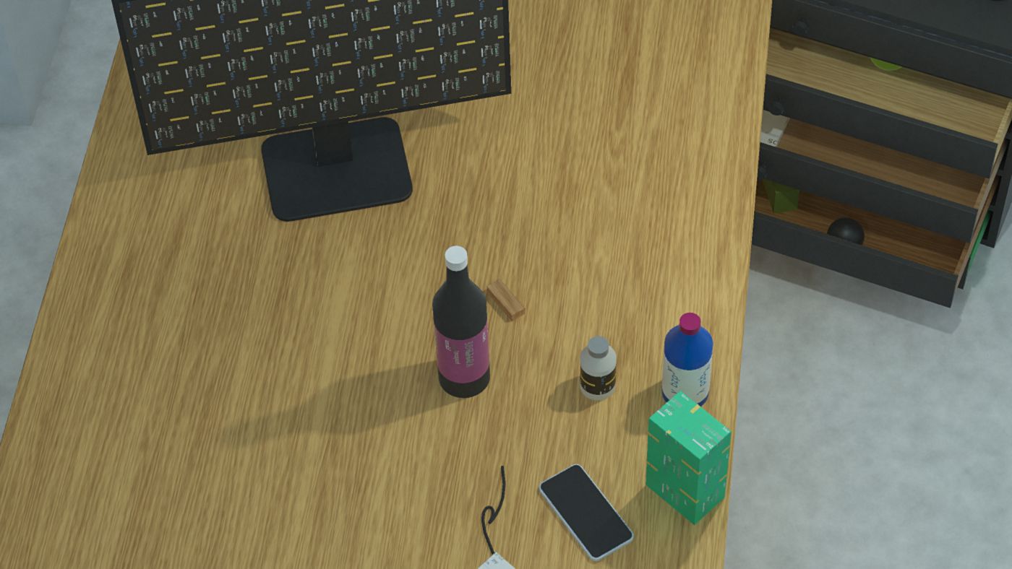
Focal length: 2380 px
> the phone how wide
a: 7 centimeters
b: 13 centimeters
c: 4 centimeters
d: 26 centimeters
a
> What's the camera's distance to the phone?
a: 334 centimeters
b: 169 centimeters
a
